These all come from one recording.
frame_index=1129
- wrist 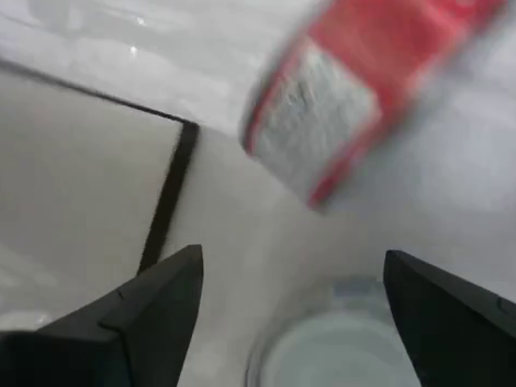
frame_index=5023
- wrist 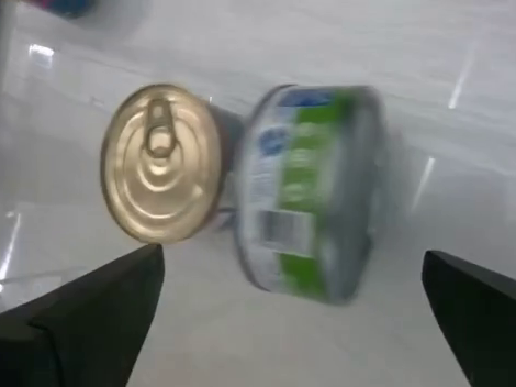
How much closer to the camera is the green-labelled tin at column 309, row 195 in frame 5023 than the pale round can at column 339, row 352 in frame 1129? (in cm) 2.3 cm
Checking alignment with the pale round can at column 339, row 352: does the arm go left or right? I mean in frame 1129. right
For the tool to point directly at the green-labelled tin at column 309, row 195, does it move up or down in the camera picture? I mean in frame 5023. up
